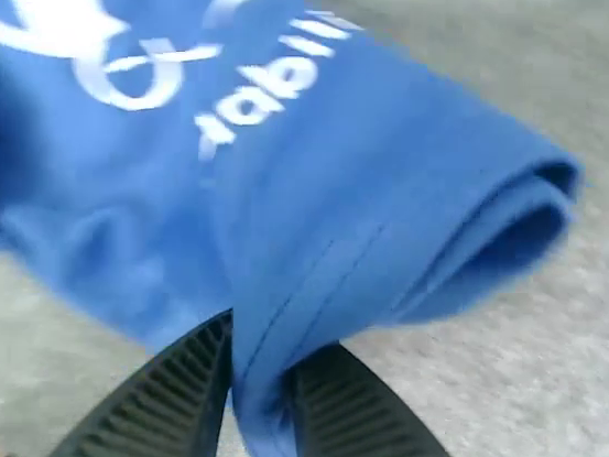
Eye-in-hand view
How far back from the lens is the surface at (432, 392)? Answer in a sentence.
That's 238 mm.

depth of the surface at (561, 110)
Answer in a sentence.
The surface at (561, 110) sits about 188 mm away.

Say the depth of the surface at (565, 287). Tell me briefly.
Somewhere near 218 mm.

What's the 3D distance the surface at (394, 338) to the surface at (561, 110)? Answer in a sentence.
That's roughly 115 mm.

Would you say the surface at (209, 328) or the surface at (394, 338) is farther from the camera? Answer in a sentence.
The surface at (394, 338) is further away.

